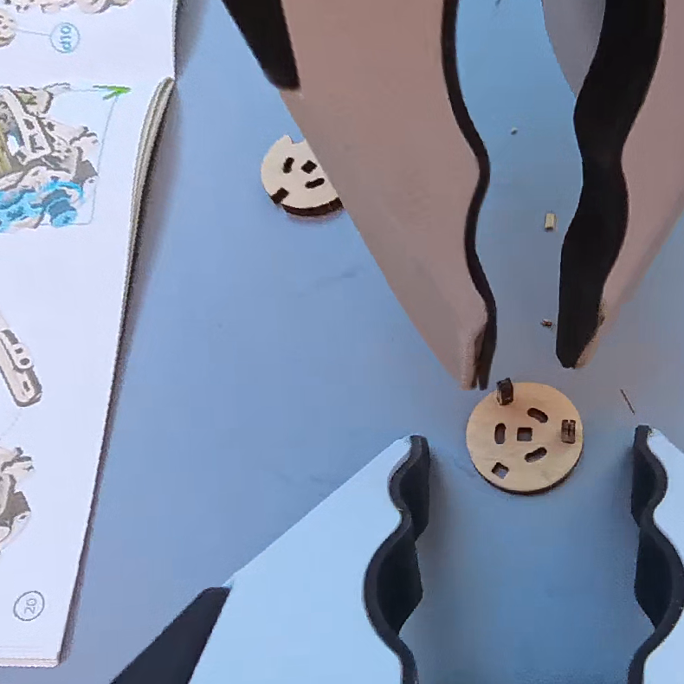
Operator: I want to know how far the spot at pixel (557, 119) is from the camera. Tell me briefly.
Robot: The spot at pixel (557, 119) sits 191 millimetres from the camera.
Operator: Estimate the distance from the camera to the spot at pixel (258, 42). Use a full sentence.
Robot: From the lens, the spot at pixel (258, 42) is about 97 millimetres away.
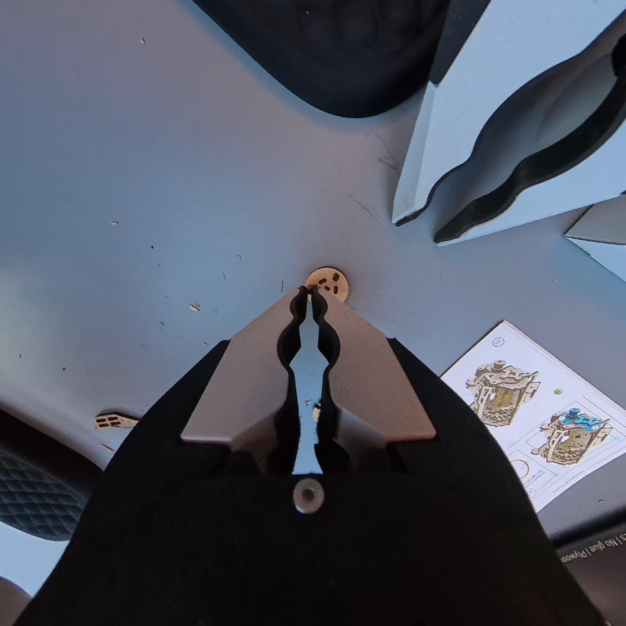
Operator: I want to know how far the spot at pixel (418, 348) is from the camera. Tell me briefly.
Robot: The spot at pixel (418, 348) sits 169 millimetres from the camera.
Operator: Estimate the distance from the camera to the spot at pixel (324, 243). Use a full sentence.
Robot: From the lens, the spot at pixel (324, 243) is about 149 millimetres away.
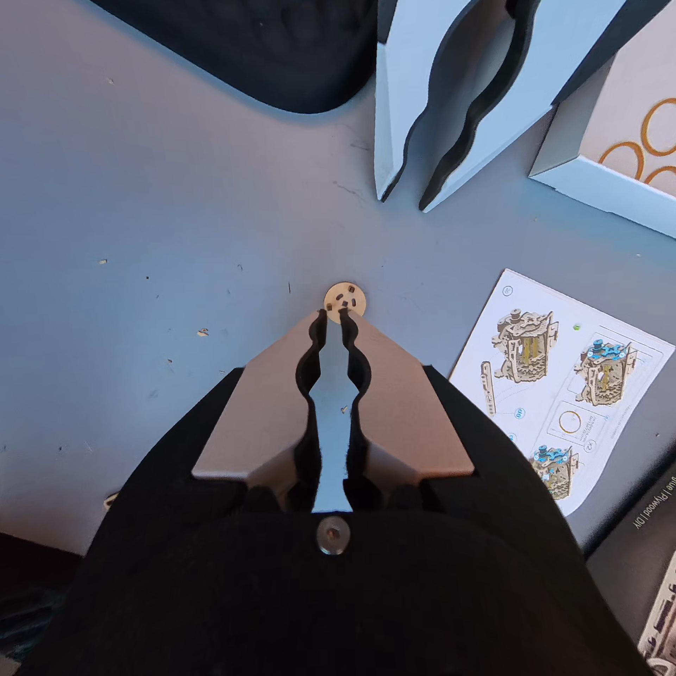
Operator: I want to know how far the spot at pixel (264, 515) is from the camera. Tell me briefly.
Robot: The spot at pixel (264, 515) sits 53 millimetres from the camera.
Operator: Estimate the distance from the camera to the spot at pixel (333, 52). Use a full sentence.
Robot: From the lens, the spot at pixel (333, 52) is about 130 millimetres away.
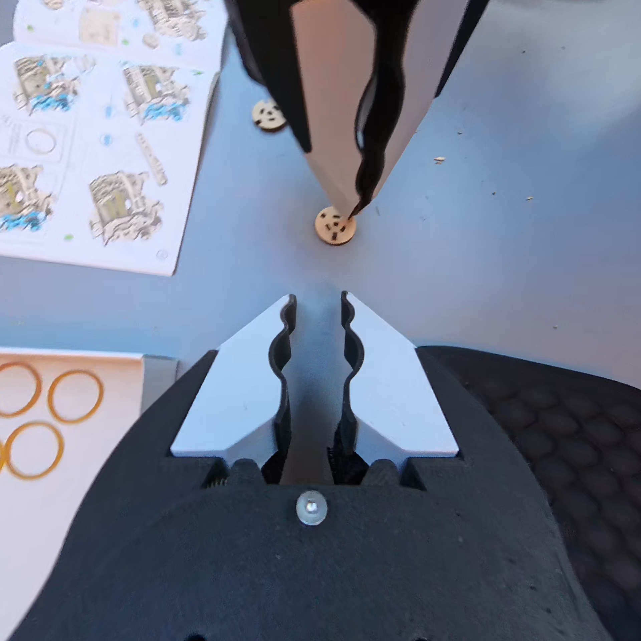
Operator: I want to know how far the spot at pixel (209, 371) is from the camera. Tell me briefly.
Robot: The spot at pixel (209, 371) sits 86 millimetres from the camera.
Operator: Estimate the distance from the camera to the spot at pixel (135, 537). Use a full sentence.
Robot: From the lens, the spot at pixel (135, 537) is about 47 millimetres away.
